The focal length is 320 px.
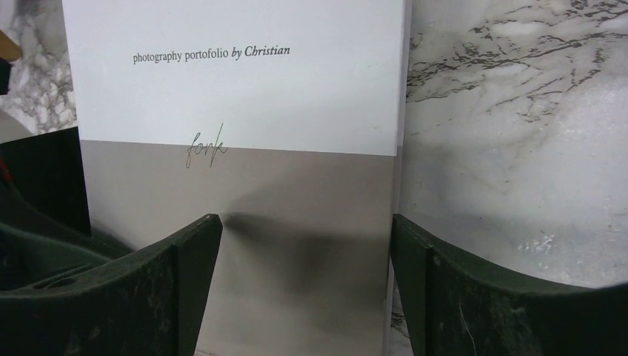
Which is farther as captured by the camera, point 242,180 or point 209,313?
point 209,313

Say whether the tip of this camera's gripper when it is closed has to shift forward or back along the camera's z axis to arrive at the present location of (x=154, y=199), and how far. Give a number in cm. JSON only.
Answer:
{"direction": "forward", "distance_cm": 2.1}

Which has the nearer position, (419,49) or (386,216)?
(386,216)

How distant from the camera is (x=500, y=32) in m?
0.145

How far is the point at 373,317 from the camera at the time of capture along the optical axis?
0.474ft

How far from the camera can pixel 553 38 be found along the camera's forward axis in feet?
0.445

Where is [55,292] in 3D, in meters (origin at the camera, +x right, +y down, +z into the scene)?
(-0.050, 0.021, 0.060)

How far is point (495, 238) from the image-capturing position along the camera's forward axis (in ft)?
0.504

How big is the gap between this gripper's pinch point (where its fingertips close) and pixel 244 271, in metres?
0.041

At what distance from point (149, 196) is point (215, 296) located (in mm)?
64

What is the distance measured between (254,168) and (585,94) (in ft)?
0.473

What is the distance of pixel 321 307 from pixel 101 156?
143mm

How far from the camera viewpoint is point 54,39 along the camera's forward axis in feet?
1.227

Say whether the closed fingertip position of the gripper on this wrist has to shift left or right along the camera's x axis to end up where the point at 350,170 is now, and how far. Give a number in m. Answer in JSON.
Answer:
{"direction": "right", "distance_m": 0.021}

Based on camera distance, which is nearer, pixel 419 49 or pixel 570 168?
pixel 570 168

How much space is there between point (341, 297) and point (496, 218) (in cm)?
8.3

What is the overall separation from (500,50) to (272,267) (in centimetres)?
14.7

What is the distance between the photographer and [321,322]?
15.3 cm

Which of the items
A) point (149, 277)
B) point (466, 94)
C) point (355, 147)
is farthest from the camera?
point (466, 94)

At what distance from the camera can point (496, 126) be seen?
0.150 m

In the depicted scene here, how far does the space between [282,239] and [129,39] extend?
122mm

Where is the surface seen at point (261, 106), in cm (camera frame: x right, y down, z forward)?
(-2.4, -3.2, 14.0)

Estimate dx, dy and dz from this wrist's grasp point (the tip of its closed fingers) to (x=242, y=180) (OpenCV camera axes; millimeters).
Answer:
(-28, -18, 1)

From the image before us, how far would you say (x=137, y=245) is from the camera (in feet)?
0.593

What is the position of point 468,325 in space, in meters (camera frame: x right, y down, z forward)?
(0.035, 0.033, 0.073)

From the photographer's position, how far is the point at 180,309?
103 millimetres

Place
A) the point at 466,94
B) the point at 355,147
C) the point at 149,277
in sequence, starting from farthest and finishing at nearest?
the point at 466,94
the point at 355,147
the point at 149,277
